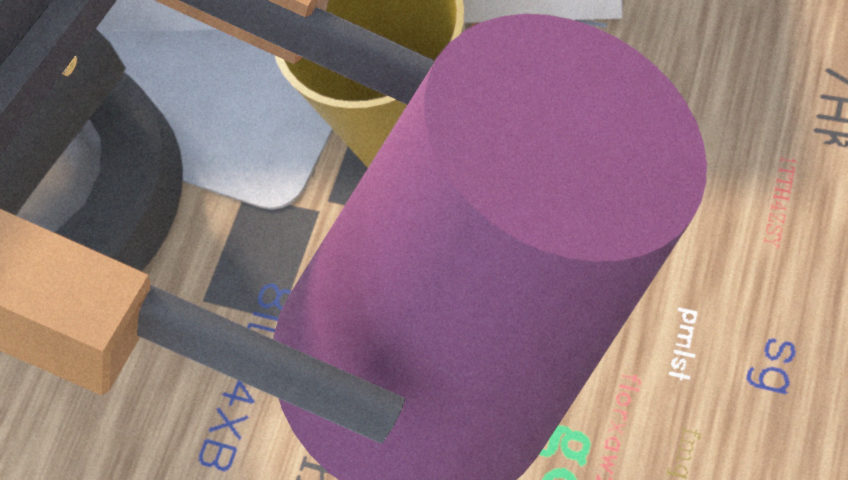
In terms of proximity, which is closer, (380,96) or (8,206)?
(8,206)

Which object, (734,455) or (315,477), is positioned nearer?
(734,455)

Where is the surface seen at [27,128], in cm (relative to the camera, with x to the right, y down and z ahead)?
(-16.4, -4.6, 44.4)

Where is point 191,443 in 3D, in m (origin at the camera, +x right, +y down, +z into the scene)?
(-0.107, 0.094, 0.494)

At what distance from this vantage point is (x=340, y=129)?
472mm

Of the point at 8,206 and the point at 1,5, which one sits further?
the point at 8,206

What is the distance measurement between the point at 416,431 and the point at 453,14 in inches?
11.41

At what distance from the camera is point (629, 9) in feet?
1.775

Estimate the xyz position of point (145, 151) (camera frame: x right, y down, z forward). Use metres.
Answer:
(-0.134, -0.043, 0.517)

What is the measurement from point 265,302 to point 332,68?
29.2 centimetres

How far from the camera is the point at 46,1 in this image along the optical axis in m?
0.212

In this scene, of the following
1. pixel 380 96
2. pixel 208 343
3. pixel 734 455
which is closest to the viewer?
pixel 208 343

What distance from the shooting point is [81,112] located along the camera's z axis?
0.470m

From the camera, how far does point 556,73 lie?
181 mm

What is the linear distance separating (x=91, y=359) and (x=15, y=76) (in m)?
0.059

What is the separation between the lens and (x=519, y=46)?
18.2 cm

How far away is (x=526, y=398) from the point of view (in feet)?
0.654

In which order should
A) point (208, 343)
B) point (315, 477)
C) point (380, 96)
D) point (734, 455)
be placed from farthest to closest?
1. point (380, 96)
2. point (315, 477)
3. point (734, 455)
4. point (208, 343)

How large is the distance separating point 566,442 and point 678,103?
298 millimetres

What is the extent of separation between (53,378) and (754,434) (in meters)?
0.326

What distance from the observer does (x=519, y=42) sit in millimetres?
183

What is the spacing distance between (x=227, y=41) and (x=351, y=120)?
157 mm

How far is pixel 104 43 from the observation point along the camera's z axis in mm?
459
